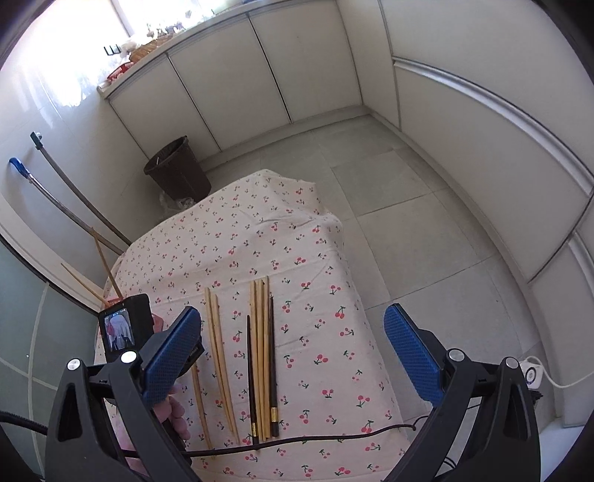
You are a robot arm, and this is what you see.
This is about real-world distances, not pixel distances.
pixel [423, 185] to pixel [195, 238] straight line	741 millimetres
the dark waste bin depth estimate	896 millimetres
